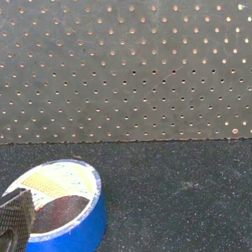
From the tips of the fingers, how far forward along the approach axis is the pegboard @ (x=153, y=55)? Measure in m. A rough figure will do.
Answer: 0.25
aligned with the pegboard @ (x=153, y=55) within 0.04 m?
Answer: yep
